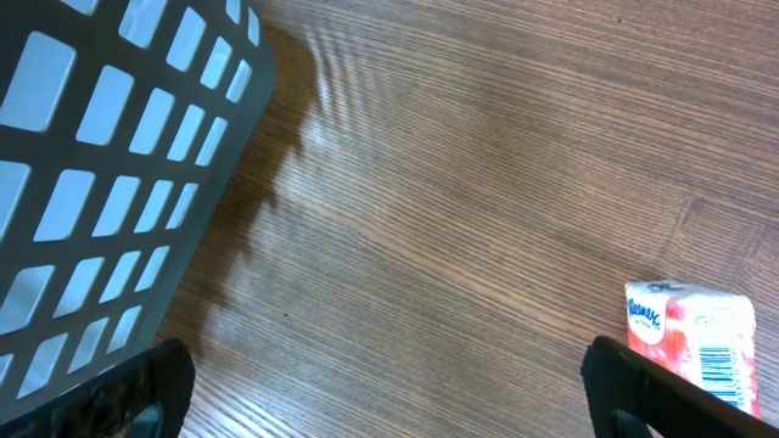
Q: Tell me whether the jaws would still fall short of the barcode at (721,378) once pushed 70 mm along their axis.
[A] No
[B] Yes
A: [A] No
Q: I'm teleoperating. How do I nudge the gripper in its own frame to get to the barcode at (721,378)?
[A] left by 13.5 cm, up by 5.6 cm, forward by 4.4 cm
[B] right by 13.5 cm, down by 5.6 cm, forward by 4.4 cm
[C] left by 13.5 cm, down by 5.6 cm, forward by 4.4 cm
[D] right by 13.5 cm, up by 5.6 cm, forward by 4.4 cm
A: [B] right by 13.5 cm, down by 5.6 cm, forward by 4.4 cm
